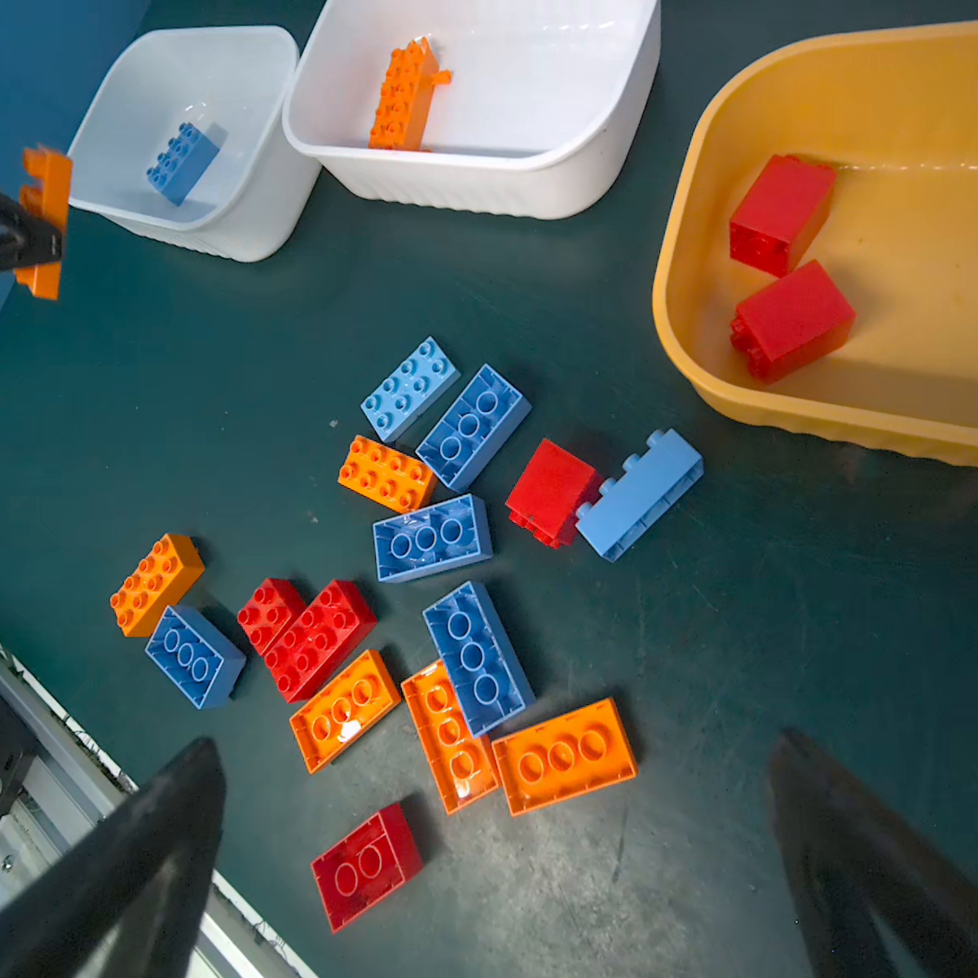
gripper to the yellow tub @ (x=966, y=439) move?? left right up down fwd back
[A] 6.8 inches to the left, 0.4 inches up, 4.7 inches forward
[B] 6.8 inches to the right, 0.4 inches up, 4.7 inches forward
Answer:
B
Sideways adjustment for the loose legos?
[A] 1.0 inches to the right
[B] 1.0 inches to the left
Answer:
B
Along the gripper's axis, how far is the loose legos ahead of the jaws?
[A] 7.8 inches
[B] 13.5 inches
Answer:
A
